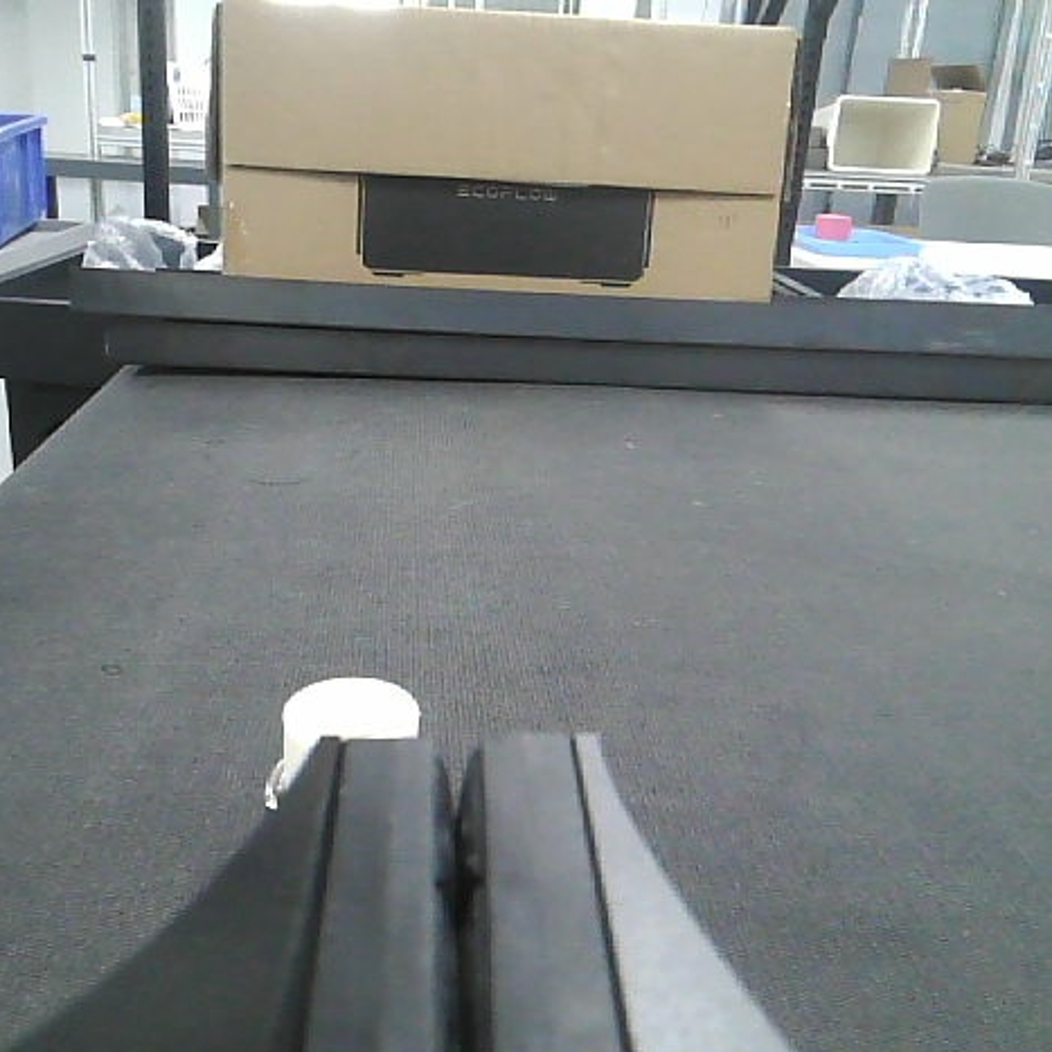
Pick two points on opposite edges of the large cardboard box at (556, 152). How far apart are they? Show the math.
True size: about 44.5 cm
Endpoints: (221, 136), (779, 164)
Apparent size = sqrt((779 - 221)^2 + (164 - 136)^2) = 559 px
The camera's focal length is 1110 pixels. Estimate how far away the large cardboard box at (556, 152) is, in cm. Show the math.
Depth = focal length * true size / apparent size = 1110 * 44.5 / 559 = 88.4 cm
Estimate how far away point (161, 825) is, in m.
0.363
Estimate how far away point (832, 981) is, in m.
0.317
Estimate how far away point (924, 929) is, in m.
0.340
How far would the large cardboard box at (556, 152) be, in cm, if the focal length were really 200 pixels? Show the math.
Depth = focal length * true size / apparent size = 200 * 44.5 / 559 = 15.9 cm
